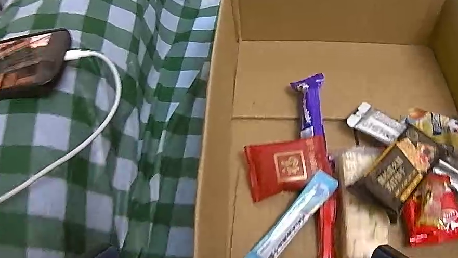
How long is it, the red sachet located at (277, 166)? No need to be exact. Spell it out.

Eight centimetres.

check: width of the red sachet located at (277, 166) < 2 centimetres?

Nope.

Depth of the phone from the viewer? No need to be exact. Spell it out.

Thirty centimetres.

